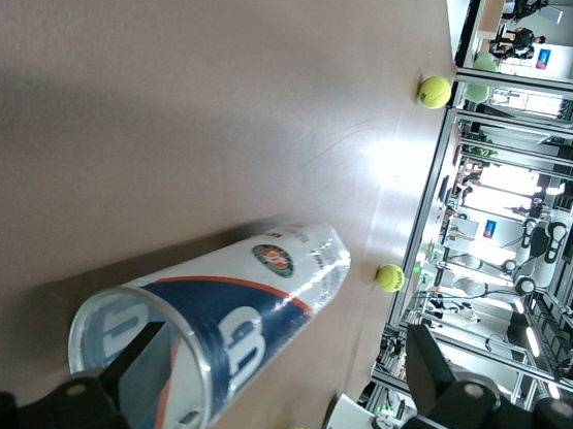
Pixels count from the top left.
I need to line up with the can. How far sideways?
The left/right gap between the gripper fingers and the can measures 1.1 inches to the left.
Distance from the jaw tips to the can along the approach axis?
The forward offset of the can from the gripper's fingertips along the gripper's axis is 1.2 inches.
